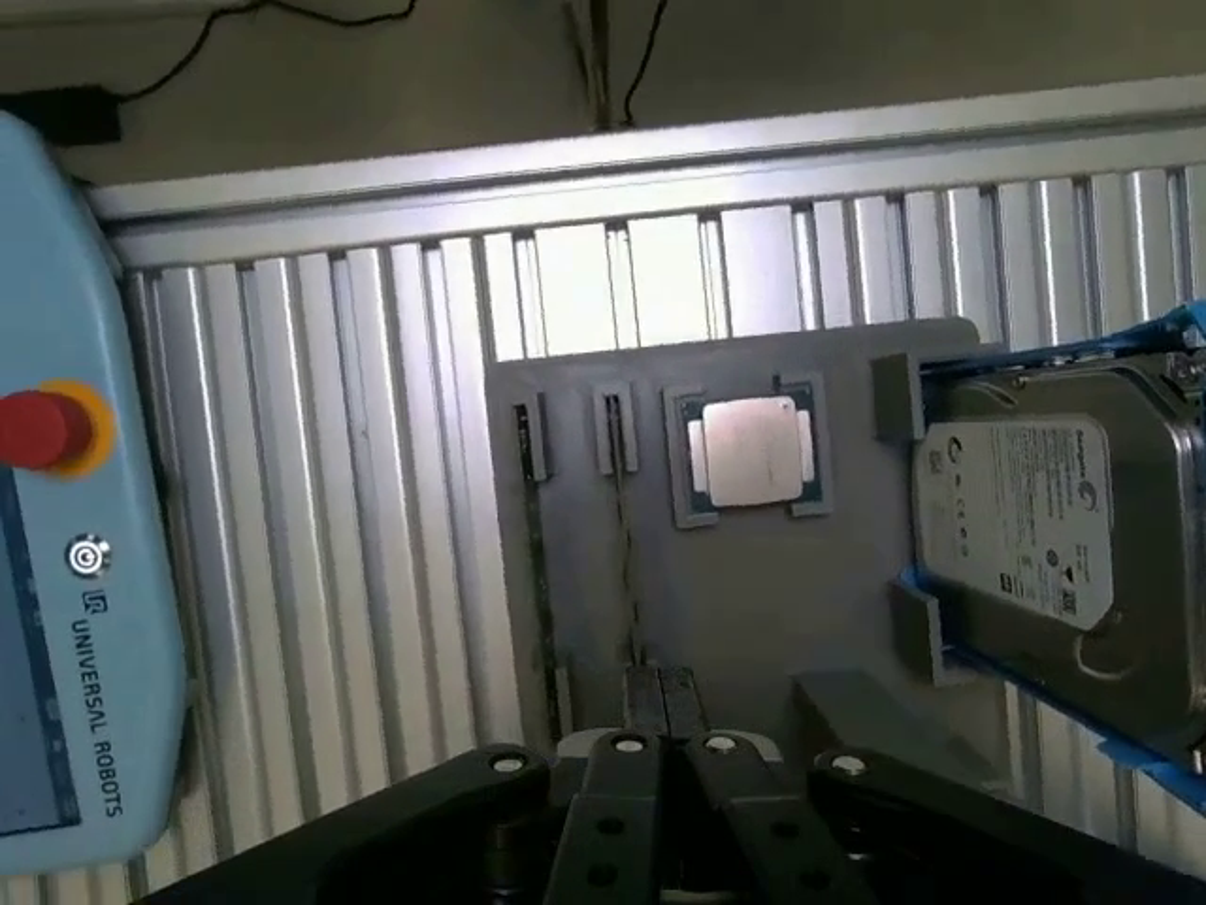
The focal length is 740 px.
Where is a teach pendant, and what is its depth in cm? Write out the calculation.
Location: (57, 564)
Edge pixels: (93, 217), (93, 864)
Apparent span = 864 - 217 = 647 px
Actual span ~ 25.7 cm
Depth = focal length * actual span / apparent span = 740 * 25.7 / 647 = 29.4 cm
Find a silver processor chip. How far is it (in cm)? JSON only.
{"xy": [752, 455], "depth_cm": 29.6}
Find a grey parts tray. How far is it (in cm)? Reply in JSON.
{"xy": [756, 623], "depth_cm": 31.3}
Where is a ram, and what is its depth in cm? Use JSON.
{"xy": [626, 557], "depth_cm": 31.0}
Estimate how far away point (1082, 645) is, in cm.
20.6
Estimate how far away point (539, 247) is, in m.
0.316
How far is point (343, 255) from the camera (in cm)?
32.1
